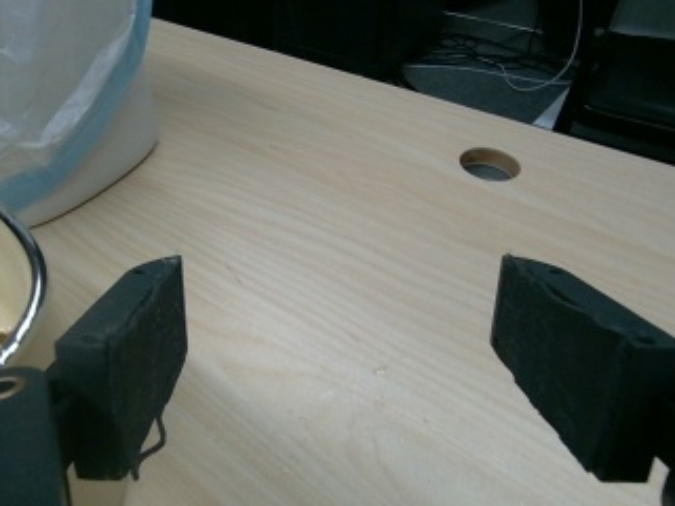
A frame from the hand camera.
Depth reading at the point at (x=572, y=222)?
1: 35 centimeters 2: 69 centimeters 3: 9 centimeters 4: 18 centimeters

1

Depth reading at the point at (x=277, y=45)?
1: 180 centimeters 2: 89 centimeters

1

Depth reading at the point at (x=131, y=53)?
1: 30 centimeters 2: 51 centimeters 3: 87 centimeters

1

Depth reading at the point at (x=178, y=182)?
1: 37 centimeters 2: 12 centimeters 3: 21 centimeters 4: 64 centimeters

1

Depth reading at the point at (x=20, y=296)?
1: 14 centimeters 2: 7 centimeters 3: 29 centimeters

1

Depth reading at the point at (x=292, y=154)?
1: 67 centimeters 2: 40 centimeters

2

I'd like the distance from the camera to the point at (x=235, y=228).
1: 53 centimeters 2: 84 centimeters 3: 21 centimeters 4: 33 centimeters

4

